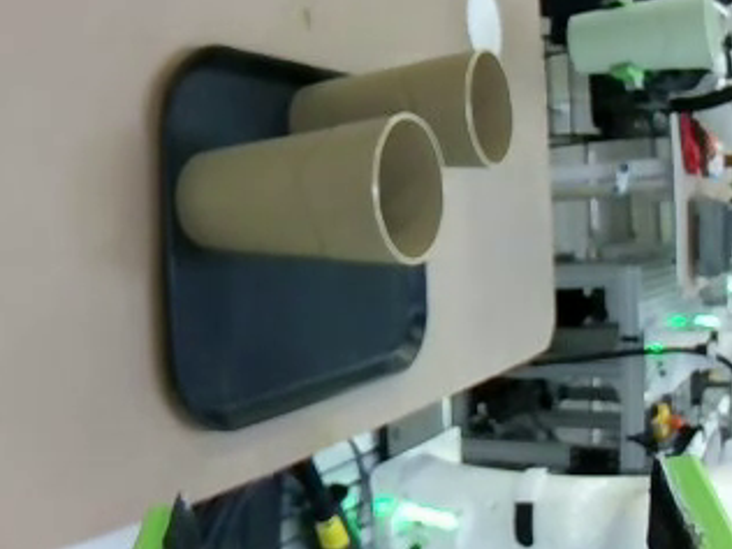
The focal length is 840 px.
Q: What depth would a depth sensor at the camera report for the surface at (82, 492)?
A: About 474 millimeters from the camera.
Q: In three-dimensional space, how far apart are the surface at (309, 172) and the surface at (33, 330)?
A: ~179 millimeters
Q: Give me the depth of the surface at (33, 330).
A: Estimated at 442 millimeters.
